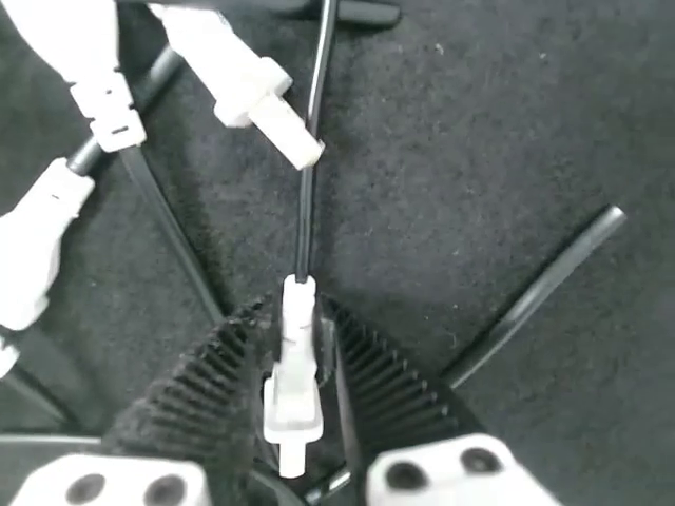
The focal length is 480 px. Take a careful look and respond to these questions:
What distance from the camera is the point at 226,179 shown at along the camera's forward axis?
11.2cm

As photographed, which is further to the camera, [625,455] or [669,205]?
[625,455]

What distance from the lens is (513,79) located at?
108mm

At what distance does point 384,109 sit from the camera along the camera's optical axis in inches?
4.27

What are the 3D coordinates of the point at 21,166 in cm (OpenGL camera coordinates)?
(-7.0, 1.8, -10.9)

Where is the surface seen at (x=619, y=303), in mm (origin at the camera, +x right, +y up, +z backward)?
(77, -15, -128)

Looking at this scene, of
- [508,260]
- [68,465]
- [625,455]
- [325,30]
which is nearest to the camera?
[68,465]

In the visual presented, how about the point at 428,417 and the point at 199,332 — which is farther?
the point at 199,332

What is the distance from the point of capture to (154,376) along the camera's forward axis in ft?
0.423

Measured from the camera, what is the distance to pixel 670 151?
0.376ft

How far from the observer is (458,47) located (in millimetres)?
105

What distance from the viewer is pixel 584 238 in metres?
0.121

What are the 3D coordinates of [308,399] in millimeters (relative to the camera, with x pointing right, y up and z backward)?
(-6, -38, -119)

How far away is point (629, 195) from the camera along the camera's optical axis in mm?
118

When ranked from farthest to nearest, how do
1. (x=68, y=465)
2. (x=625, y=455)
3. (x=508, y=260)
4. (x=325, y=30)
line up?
(x=625, y=455), (x=508, y=260), (x=325, y=30), (x=68, y=465)

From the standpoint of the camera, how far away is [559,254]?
4.82 inches

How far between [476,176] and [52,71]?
0.097 m

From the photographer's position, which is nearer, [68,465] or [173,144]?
[68,465]

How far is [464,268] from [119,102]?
8.8cm

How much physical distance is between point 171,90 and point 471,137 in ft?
0.224

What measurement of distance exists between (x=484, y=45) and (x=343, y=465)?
0.387 feet

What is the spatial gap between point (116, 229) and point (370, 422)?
7.4 centimetres

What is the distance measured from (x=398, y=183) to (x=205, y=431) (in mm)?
68
